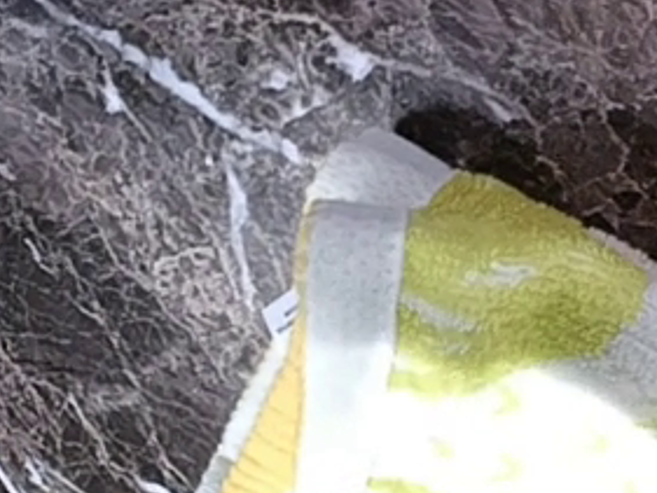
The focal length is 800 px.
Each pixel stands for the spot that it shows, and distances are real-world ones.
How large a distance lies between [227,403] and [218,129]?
2.75 inches

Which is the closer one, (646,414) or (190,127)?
(646,414)

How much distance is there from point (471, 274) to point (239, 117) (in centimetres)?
7.5

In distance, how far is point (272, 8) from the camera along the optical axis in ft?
0.544

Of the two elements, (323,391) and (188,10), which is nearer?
(323,391)

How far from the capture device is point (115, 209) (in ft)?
0.675

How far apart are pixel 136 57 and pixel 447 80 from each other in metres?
0.082

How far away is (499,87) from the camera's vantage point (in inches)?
5.72

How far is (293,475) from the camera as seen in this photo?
16.0 cm

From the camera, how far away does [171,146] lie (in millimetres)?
190

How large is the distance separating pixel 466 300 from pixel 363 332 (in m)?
0.018

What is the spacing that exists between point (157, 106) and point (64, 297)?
7.2 centimetres

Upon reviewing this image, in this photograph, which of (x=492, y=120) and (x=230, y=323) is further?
(x=230, y=323)

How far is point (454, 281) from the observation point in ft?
0.413

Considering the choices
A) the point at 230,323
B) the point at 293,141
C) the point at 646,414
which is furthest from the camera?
the point at 230,323

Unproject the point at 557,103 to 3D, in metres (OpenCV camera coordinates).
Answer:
(0.042, -0.025, 0.140)

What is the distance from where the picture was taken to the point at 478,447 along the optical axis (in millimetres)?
140

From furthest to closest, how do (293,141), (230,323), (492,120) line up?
(230,323)
(293,141)
(492,120)

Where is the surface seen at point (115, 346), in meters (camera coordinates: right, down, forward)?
(-0.059, 0.029, 0.219)

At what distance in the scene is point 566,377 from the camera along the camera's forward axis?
125 mm

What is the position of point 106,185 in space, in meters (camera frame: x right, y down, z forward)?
(-0.059, -0.016, 0.206)

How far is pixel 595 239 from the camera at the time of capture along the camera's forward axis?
128 mm

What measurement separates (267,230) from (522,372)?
7.5 cm
